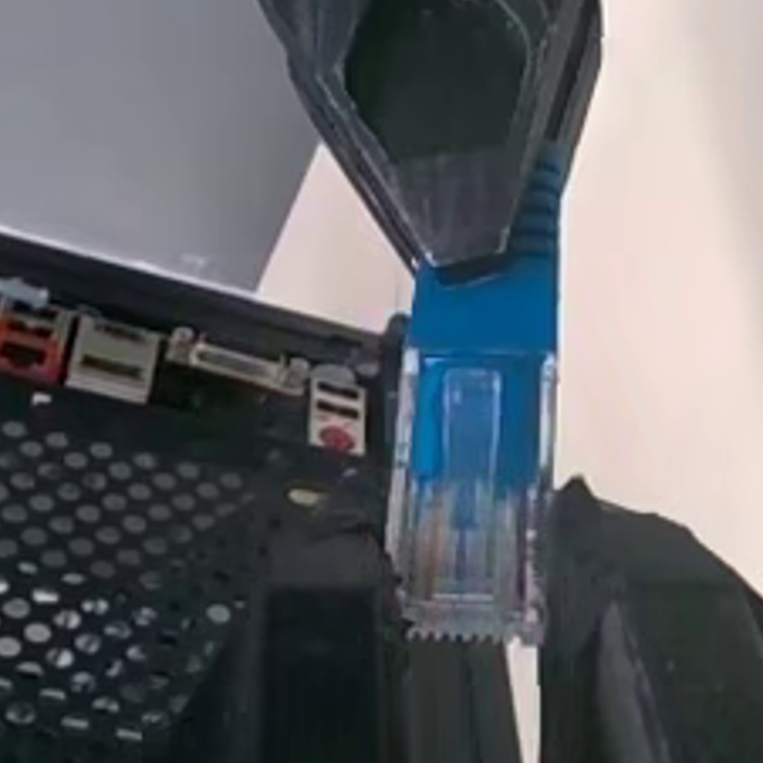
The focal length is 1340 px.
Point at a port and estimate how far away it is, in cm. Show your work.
Position in the image: (113, 356)
Edges: (71, 350), (153, 370)
Span in the image = √((153 - 71)² + (370 - 350)²) = 84 px
Actual span ≈ 2.0 cm
Depth = focal length × actual span / span in the image = 1340 × 2.0 / 84 = 31.9 cm
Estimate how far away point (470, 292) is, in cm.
10.0
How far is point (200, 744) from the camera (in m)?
0.070
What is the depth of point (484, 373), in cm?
9.7
